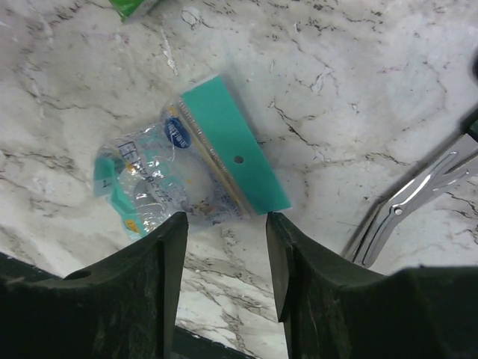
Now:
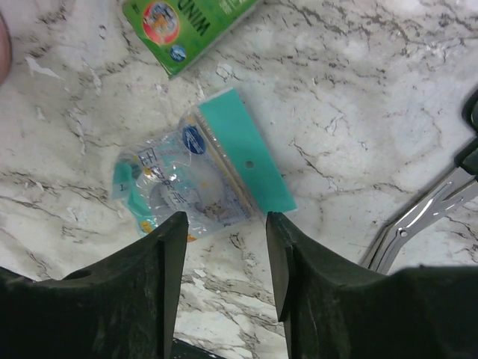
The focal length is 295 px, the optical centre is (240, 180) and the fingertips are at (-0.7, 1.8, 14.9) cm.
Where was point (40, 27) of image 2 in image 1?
out of view
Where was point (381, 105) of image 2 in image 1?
[376, 58]
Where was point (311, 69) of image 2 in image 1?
[292, 13]
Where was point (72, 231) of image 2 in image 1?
[40, 204]
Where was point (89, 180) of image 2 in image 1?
[53, 148]
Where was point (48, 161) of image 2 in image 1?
[7, 126]
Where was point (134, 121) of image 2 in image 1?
[93, 79]
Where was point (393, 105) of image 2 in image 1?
[391, 57]
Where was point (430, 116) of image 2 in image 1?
[434, 71]
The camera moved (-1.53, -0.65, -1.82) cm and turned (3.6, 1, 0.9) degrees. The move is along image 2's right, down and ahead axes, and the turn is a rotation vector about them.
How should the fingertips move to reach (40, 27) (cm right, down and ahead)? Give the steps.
Same point in image 1: out of view, so can't triangulate
Depth by eye ≈ 14.1 cm
Right of the camera ≈ -9.7 cm
Down from the camera ≈ -7.4 cm
Offset = (right, down, depth) − fingertips = (-9.7, -7.4, 14.1) − (-0.7, 1.8, 14.9) = (-9.0, -9.2, -0.8) cm
Between the fingers? no
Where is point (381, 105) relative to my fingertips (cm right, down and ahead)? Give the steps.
Same point in image 1: (376, 58)
Lens distortion: small
Corrected for the turn = (376, 58) rotated by (-3.6, -1, -0.9) degrees = (365, 78)
Shift in y = 78 − 105 = -27 px
Pixels from centre = 78 − 180 = -102 px
Depth = (focal length × move down − pixels from centre × move ahead) ÷ shift = (295 × (-0.65) − (-102) × (-1.82)) ÷ (-27) = (-191.75 − 185.64) ÷ (-27) = -377.39 ÷ (-27) = 14.0 cm
Right of the camera = (x − centre x) × depth ÷ focal length = (381 − 240) × 14.0 ÷ 295 = 6.7 cm
Down from the camera = (y − centre y) × depth ÷ focal length = (105 − 180) × 14.0 ÷ 295 = -3.6 cm
Offset = (right, down, depth) − fingertips = (6.7, -3.6, 14.0) − (-0.7, 1.8, 14.9) = (7.4, -5.4, -0.9) cm
Between the fingers? no
